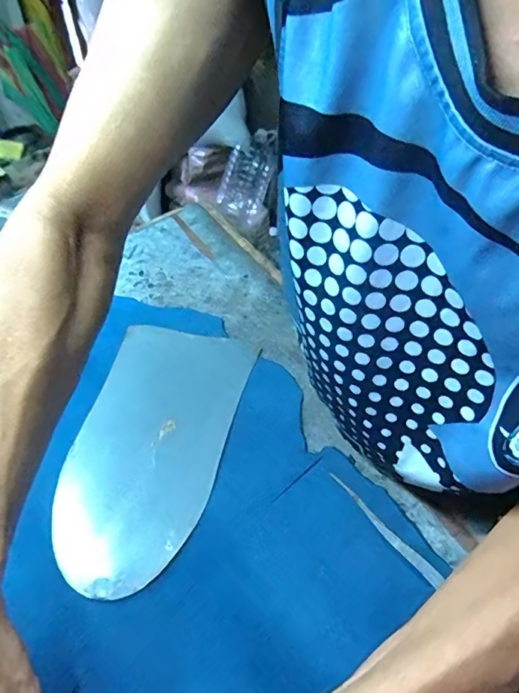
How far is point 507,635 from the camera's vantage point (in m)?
0.251

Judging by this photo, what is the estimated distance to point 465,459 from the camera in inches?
11.56

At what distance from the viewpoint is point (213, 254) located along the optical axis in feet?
2.286

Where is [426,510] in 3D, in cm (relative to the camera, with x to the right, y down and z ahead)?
(15.2, 15.0, 42.2)

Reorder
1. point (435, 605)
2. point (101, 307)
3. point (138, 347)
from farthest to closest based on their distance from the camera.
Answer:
point (138, 347)
point (101, 307)
point (435, 605)

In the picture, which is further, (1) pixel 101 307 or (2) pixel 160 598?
(2) pixel 160 598

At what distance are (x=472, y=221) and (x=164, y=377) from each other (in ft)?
1.308

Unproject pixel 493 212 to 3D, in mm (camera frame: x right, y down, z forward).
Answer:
(102, -59, 201)

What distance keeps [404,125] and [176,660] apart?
400mm

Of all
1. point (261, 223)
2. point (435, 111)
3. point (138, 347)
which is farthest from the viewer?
point (261, 223)

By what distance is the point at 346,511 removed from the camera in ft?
1.417

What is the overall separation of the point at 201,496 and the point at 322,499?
115 mm

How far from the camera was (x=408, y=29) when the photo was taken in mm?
187

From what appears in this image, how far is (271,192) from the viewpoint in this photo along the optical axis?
202.4 centimetres

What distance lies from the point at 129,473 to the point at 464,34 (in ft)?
1.406

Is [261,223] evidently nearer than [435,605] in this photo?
No

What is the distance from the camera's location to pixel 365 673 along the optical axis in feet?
0.903

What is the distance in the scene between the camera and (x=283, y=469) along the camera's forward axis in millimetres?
458

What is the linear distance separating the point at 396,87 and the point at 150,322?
463 millimetres

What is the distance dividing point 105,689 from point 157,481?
0.166 metres

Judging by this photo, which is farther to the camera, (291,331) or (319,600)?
(291,331)

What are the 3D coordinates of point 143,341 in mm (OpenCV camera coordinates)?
(-143, -6, 569)

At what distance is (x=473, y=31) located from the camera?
172 millimetres
